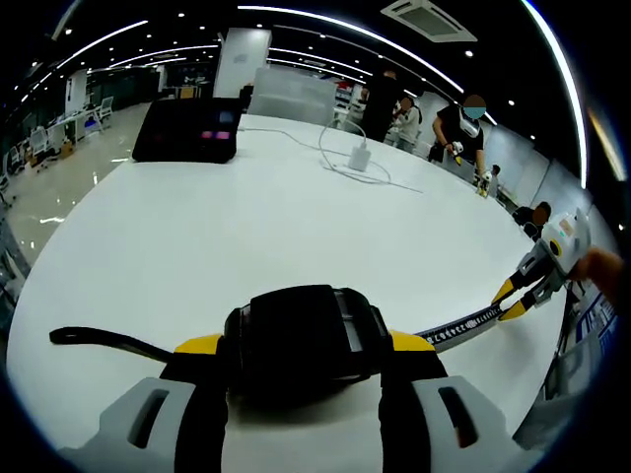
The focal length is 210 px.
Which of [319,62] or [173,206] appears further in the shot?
[319,62]

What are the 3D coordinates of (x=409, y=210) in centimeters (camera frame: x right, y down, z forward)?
(21.2, -6.2, 40.4)

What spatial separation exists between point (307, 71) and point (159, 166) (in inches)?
246.93

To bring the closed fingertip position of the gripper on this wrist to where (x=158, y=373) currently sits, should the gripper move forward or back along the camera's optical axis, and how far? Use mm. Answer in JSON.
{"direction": "back", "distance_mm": 21}

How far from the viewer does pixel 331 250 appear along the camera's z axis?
0.25 metres

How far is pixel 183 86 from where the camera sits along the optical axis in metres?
3.34

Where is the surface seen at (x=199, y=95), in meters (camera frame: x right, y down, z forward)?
(-2.646, -3.484, 3.615)

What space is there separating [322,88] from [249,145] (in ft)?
2.61

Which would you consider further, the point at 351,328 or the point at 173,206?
the point at 173,206

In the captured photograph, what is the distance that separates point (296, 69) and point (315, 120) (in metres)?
5.39

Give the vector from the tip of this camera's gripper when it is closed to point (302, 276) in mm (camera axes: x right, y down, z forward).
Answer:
(-11, -21, 93)

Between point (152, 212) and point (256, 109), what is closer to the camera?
point (152, 212)

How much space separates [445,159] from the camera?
122.3 centimetres

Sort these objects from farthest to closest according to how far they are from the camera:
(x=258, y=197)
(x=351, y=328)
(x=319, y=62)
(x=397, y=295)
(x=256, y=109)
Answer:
(x=319, y=62) > (x=256, y=109) > (x=258, y=197) > (x=397, y=295) > (x=351, y=328)

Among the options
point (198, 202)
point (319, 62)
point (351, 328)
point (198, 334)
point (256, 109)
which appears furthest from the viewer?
point (319, 62)

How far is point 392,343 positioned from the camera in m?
0.08

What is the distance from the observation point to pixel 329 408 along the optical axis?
0.12 metres

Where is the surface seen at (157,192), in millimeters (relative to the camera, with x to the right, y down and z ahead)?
(-234, -72, 253)

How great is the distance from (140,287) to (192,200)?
0.498 feet

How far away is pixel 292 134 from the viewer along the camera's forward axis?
26.02 inches

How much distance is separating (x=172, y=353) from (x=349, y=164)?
519 mm

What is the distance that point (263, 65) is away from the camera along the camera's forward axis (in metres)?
3.58

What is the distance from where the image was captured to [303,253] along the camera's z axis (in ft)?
0.76

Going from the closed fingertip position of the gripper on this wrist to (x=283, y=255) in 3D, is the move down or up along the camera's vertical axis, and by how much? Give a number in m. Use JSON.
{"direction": "up", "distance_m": 0.041}

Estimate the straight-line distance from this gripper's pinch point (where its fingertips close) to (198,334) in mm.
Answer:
93

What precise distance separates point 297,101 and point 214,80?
450.2 cm

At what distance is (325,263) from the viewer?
22.9 cm
